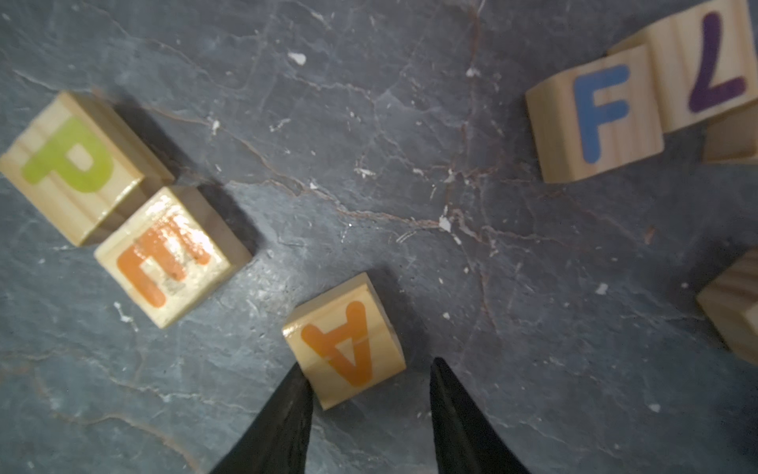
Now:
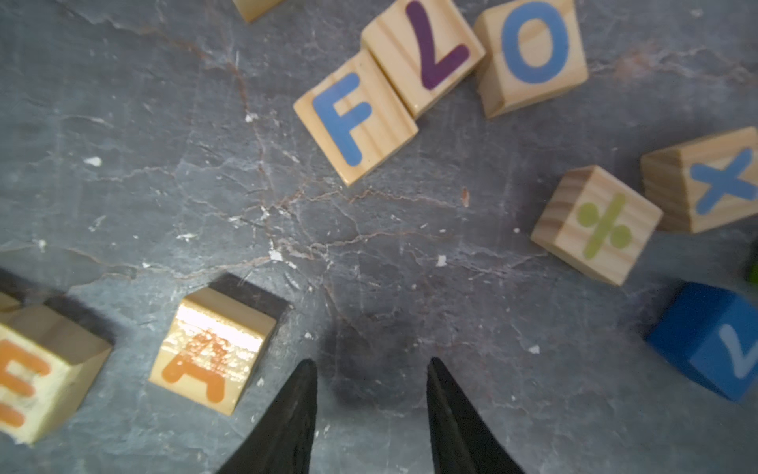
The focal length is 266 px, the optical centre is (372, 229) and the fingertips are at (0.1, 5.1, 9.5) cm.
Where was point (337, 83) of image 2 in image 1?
[606, 70]
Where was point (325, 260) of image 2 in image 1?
[491, 246]
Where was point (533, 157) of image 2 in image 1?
[730, 218]
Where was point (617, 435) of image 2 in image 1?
out of view
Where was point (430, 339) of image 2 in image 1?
[561, 362]
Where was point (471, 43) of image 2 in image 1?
[752, 79]
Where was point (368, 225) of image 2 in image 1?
[546, 227]
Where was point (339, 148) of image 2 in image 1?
[581, 139]
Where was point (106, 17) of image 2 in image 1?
out of view
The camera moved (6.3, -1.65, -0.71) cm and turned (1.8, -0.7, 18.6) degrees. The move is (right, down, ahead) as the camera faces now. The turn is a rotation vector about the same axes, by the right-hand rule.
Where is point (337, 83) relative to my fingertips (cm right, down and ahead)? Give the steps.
Same point in image 1: (606, 70)
Lens distortion: small
Corrected for the turn = (606, 70) rotated by (-1.8, 0.7, -18.6) degrees = (545, 14)
Shift in x = 545 − 337 = 208 px
Pixels from centre = 545 − 372 = 173 px
Depth = (focal length × move right − pixels from centre × move ahead) ÷ shift = (266 × 6.3 − 173 × (-0.71)) ÷ 208 = (1675.8 − (-122.83)) ÷ 208 = 1798.63 ÷ 208 = 8.6 cm
Right of the camera ≈ -1.1 cm
Down from the camera ≈ -4.4 cm
From the fingertips = (right, down, depth) − fingertips = (-1.1, -4.4, 8.6) − (0.1, 5.1, 9.5) = (-1.2, -9.5, -0.9) cm
Would the fingertips close on that exact spot? no
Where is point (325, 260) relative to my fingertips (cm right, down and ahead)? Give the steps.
Same point in image 1: (491, 246)
Lens distortion: small
Corrected for the turn = (491, 246) rotated by (-1.8, 0.7, -18.6) degrees = (495, 215)
Shift in x = 495 − 325 = 170 px
Pixels from centre = 495 − 372 = 123 px
Depth = (focal length × move right − pixels from centre × move ahead) ÷ shift = (266 × 6.3 − 123 × (-0.71)) ÷ 170 = (1675.8 − (-87.33)) ÷ 170 = 1763.13 ÷ 170 = 10.4 cm
Right of the camera = (x − centre x) × depth ÷ focal length = (325 − 372) × 10.4 ÷ 266 = -1.8 cm
Down from the camera = (y − centre y) × depth ÷ focal length = (260 − 229) × 10.4 ÷ 266 = 1.2 cm
From the fingertips = (right, down, depth) − fingertips = (-1.8, 1.2, 10.4) − (0.1, 5.1, 9.5) = (-1.9, -3.9, 0.9) cm
Would the fingertips close on that exact spot? no
